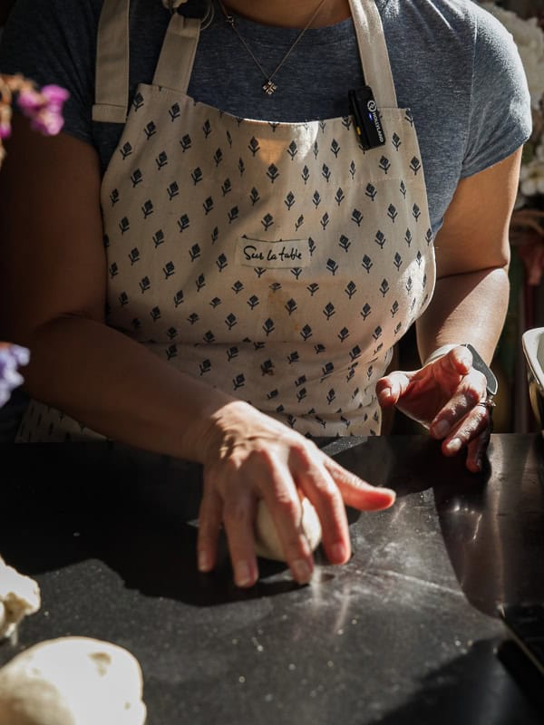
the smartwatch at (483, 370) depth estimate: 4.0 ft
